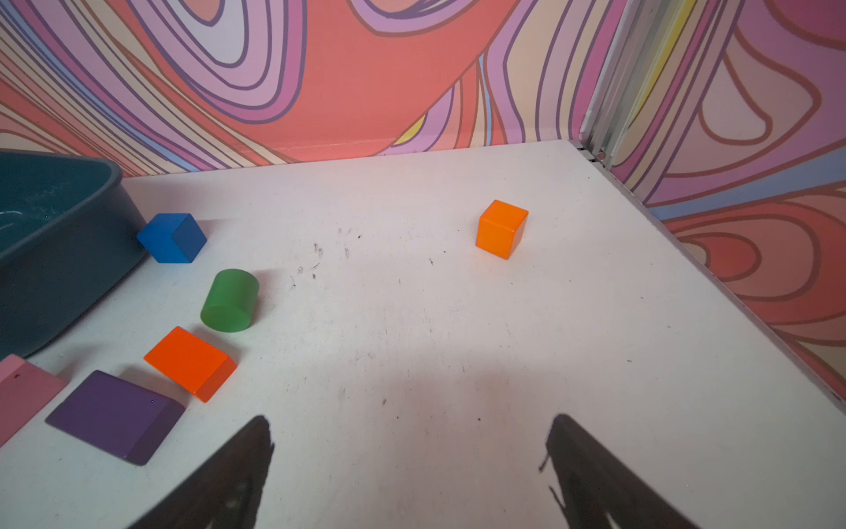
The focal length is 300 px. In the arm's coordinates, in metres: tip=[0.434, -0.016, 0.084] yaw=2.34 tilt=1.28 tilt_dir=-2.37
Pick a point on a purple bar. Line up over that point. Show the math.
Purple bar: at (113, 414)
Where the gripper would land: (413, 492)
Offset right in the picture ≈ -0.169 m
Offset up in the picture ≈ 0.031 m
Picture right, in the arm's axes = (cos(yaw), sin(yaw)) = (cos(2.34), sin(2.34)) = (-0.696, 0.718)
Picture up, in the arm's axes = (-sin(yaw), cos(yaw)) = (-0.718, -0.696)
Move = offset right × picture right + offset up × picture up = -0.169 × (-0.696, 0.718) + 0.031 × (-0.718, -0.696) = (0.095, -0.143) m
Goal = tip + move = (0.434, -0.016) + (0.095, -0.143) = (0.529, -0.159) m
Length of the move = √(0.095² + (-0.143)²) = 0.172 m
Lined up to begin with (within 0.02 m)? 0.172 ≥ 0.02, so no
